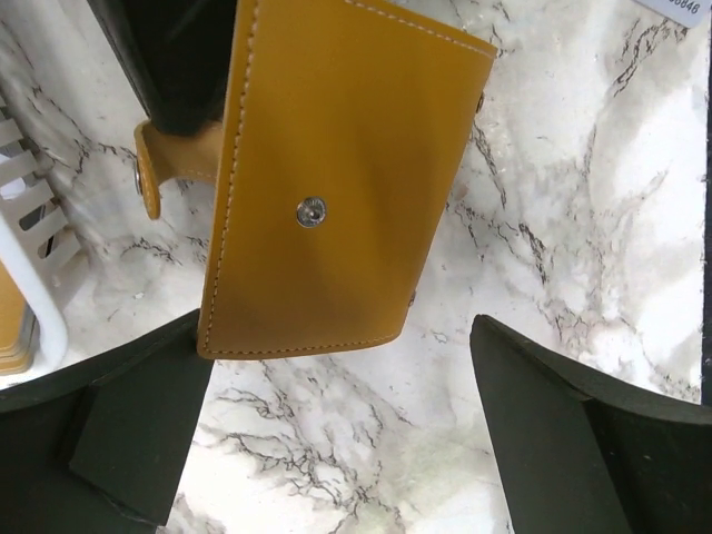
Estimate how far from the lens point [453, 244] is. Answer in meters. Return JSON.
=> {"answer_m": 0.17}
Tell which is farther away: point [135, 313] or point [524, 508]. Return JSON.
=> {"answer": "point [135, 313]"}
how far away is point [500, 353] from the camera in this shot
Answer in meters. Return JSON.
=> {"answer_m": 0.12}
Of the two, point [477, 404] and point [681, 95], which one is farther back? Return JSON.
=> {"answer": "point [477, 404]"}
